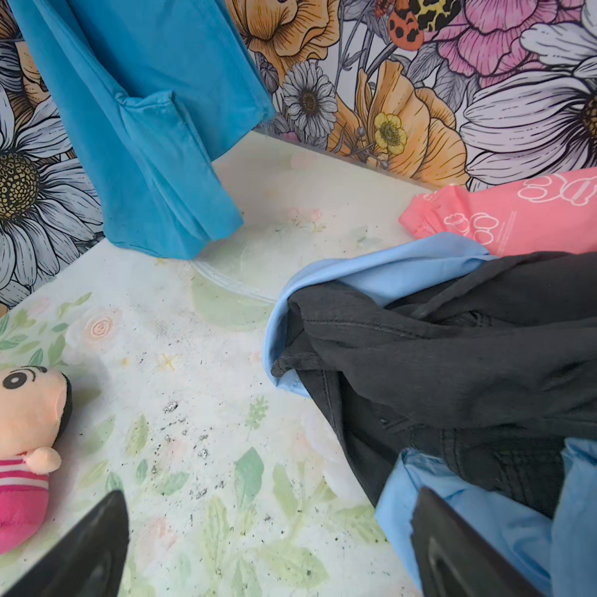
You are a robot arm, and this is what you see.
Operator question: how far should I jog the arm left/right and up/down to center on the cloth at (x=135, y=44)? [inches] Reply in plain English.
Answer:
Shift 5.1 inches left and 6.5 inches up.
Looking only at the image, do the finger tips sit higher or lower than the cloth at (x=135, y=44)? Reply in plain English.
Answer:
In the image, the finger tips appear lower than the cloth at (x=135, y=44).
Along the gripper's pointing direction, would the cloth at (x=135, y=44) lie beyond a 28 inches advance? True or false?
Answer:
false
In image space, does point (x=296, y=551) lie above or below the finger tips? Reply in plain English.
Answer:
Point (x=296, y=551) appears below the finger tips in the picture.
